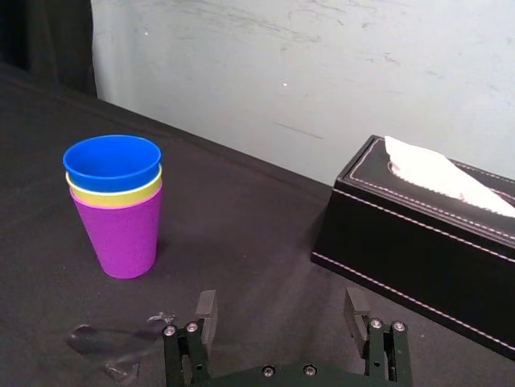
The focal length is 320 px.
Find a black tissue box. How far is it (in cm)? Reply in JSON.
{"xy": [435, 253], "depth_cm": 24.1}
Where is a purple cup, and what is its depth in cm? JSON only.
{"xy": [122, 233], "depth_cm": 22.5}
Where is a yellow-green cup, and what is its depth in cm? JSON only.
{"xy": [124, 197], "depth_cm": 20.9}
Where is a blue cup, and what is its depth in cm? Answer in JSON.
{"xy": [113, 163], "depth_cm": 24.5}
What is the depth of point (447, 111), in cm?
54.1
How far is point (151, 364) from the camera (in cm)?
21.0
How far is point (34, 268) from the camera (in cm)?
26.0
